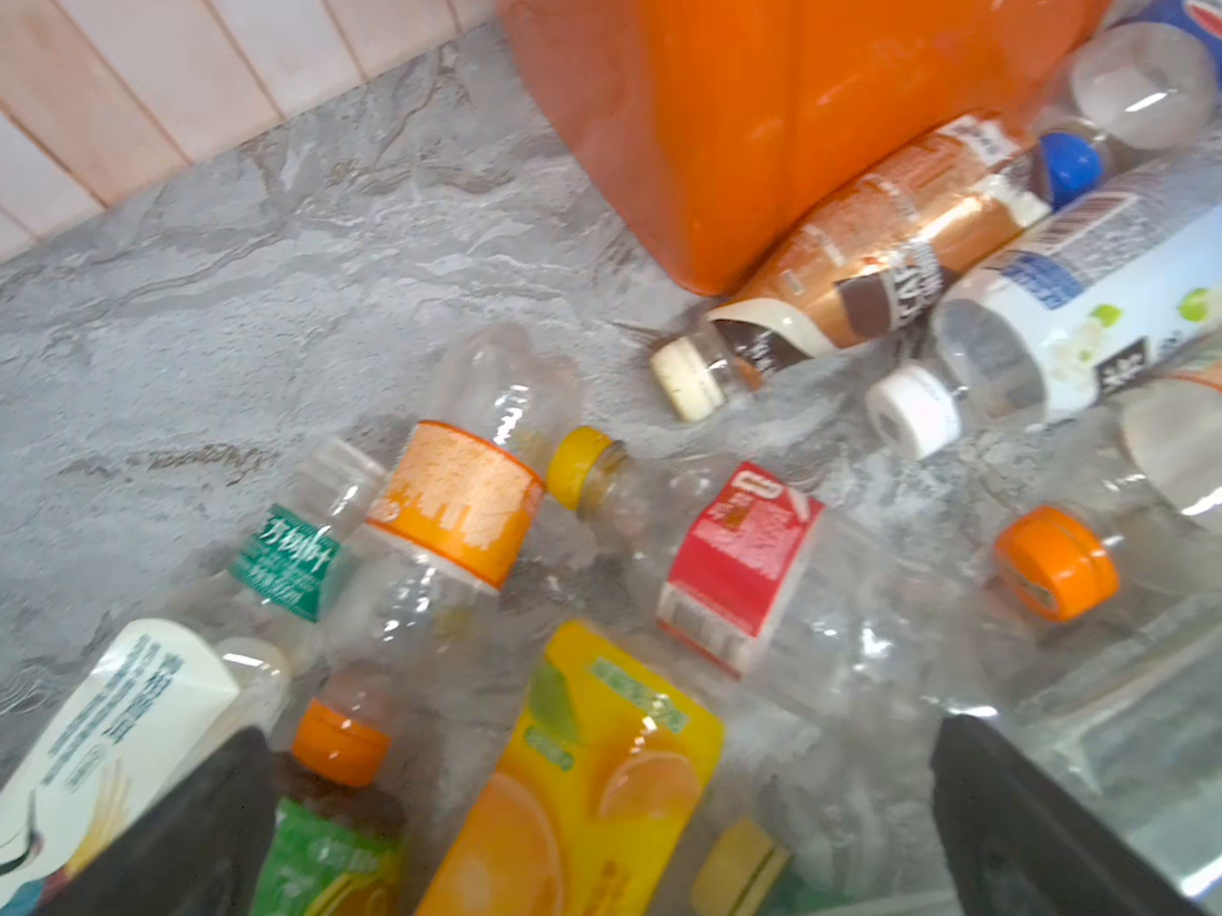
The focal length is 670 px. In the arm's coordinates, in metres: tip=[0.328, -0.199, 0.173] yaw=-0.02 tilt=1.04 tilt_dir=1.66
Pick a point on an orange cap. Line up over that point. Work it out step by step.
Orange cap: at (1058, 572)
Going straight down, the gripper lands at: (674, 798)
Offset right in the image ≈ 0.118 m
Offset up in the image ≈ 0.052 m
Image right, in the arm's axes = (cos(yaw), sin(yaw)) = (cos(-0.02), sin(-0.02)) = (1.000, -0.020)
Image up, in the arm's axes = (-sin(yaw), cos(yaw)) = (0.020, 1.000)
Move = offset right × image right + offset up × image up = 0.118 × (1.000, -0.020) + 0.052 × (0.020, 1.000) = (0.119, 0.050) m
New position = tip + move = (0.328, -0.199) + (0.119, 0.050) = (0.447, -0.149) m
Distance to move = √(0.119² + 0.050²) = 0.129 m
Lined up already (within 0.02 m)? 0.129 ≥ 0.02, so no
